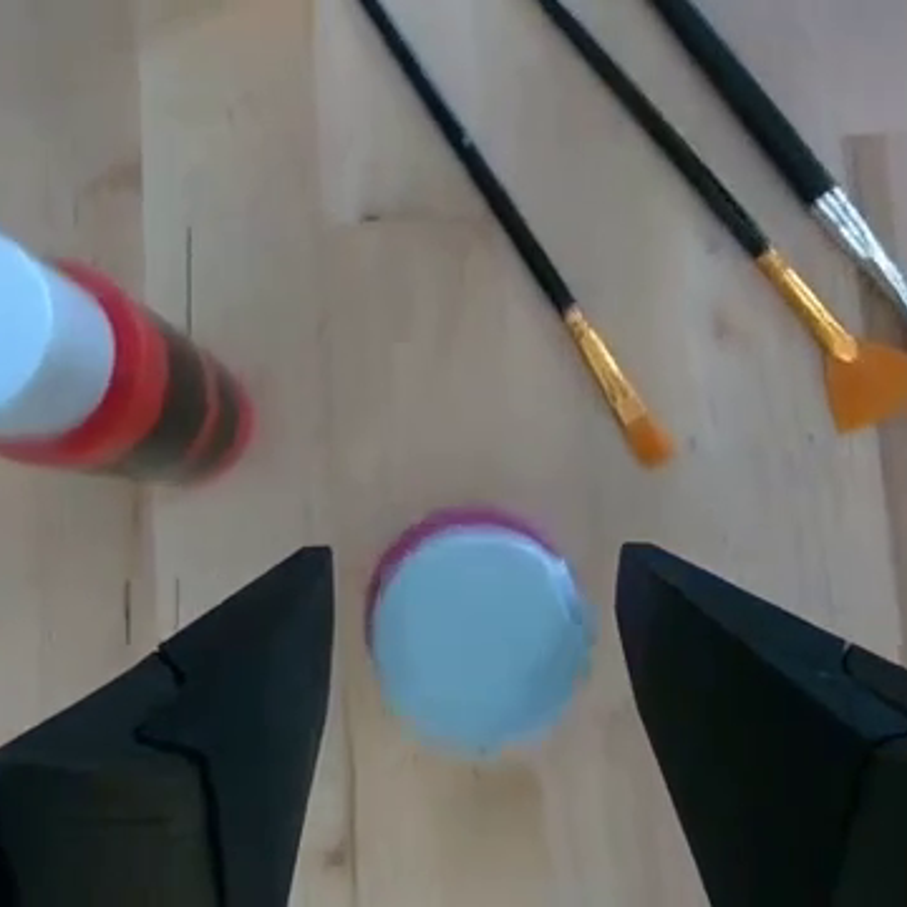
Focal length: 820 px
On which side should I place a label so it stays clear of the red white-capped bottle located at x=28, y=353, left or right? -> Right
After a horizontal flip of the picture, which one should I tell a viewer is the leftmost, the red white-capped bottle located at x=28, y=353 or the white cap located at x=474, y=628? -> The white cap
